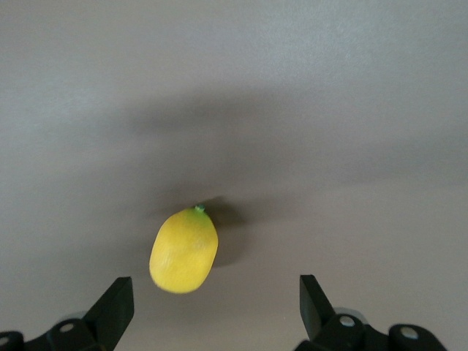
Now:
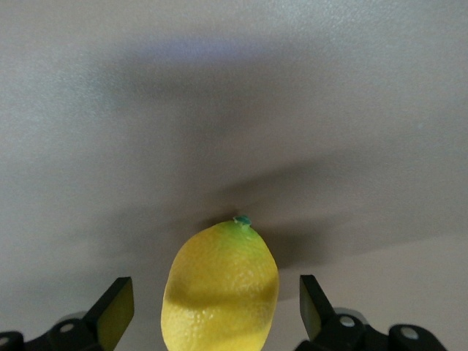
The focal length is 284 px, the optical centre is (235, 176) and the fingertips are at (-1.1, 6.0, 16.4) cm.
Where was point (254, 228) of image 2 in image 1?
[206, 212]
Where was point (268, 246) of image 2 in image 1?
[216, 226]
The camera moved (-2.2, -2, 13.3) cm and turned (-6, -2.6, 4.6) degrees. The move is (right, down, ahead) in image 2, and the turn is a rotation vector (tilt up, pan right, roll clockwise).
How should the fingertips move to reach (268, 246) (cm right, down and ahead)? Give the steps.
Match in image 1: (216, 226)
Lens distortion: small
With the camera's turn undone = (216, 226) rotated by (6, 2.6, -4.6) degrees = (232, 197)
Shift in y = 197 - 246 = -49 px
Pixels from centre = 197 - 176 = 21 px
Depth = (focal length * move down - pixels from centre * move ahead) / shift = (284 * (-2) - 21 * 13.3) / (-49) = (-568 - 279.3) / (-49) = -847.3 / (-49) = 17.3 cm
Right of the camera = (x - centre x) * depth / focal length = (268 - 235) * 17.3 / 284 = 2.0 cm
Down from the camera = (y - centre y) * depth / focal length = (246 - 176) * 17.3 / 284 = 4.3 cm
Offset = (right, down, depth) - fingertips = (2.0, 4.3, 17.3) - (-1.1, 6.0, 16.4) = (3.1, -1.7, 0.9) cm
Between the fingers? maybe
